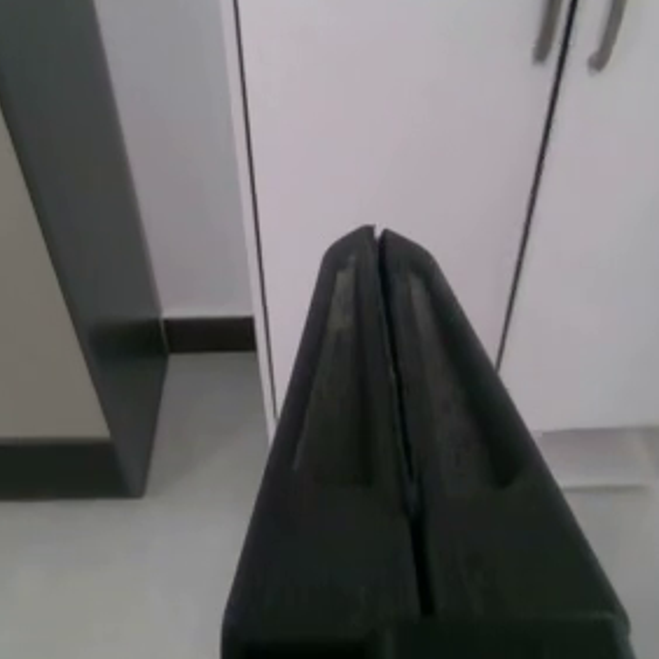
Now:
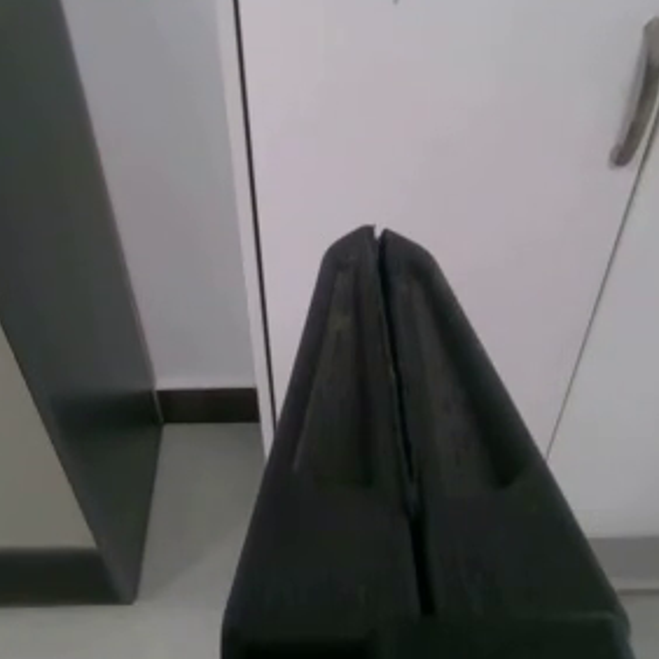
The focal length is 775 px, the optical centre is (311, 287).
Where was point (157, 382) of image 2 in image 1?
[163, 311]
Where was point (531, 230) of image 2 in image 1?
[473, 125]
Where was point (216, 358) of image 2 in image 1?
[215, 290]
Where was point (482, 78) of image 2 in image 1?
out of view
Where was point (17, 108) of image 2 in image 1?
[49, 33]
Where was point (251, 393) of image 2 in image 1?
[248, 323]
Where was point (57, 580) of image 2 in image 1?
[74, 474]
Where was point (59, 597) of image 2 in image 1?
[76, 492]
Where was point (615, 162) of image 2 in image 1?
[533, 60]
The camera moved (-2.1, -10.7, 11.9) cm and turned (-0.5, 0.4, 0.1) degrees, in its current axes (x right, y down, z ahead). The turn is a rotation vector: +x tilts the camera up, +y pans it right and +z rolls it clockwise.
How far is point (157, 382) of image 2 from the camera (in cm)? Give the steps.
Same point in image 1: (163, 311)
Lens distortion: small
Without the rotation = (163, 311) rotated by (0.5, -0.4, -0.1) degrees = (157, 305)
Disparity in y = 305 - 382 = -77 px
Pixels from centre = 305 - 287 = 18 px
Depth = (focal length * move down - pixels from centre * move ahead) / disparity = (775 * (-10.7) - 18 * 11.9) / (-77) = (-8292.5 - 214.2) / (-77) = -8506.7 / (-77) = 110.5 cm
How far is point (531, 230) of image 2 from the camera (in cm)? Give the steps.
Same point in image 1: (473, 125)
Lens distortion: small
Without the rotation = (473, 125) rotated by (0.5, -0.4, -0.1) degrees = (467, 118)
Disparity in y = 118 - 230 = -112 px
Pixels from centre = 118 - 287 = -169 px
Depth = (focal length * move down - pixels from centre * move ahead) / disparity = (775 * (-10.7) - (-169) * 11.9) / (-112) = (-8292.5 - (-2011.1)) / (-112) = -6281.4 / (-112) = 56.1 cm
